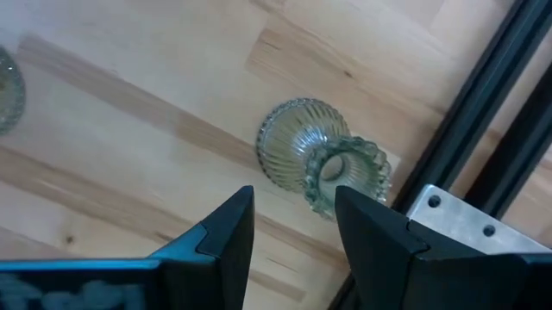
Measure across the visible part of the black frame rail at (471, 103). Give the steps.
True size ≈ 2.8 cm
Edges: (458, 95), (492, 116)
Size in pixels = √((492 − 458)² + (116 − 95)²) = 40 px
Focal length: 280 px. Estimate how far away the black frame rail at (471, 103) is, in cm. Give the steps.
Depth = focal length × true size / size in pixels = 280 × 2.8 / 40 = 19.6 cm
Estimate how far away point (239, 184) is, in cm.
20.5
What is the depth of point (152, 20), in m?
0.177
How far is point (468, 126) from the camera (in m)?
0.202
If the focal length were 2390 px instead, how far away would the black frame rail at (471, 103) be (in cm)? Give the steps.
Depth = focal length × true size / size in pixels = 2390 × 2.8 / 40 = 167.3 cm
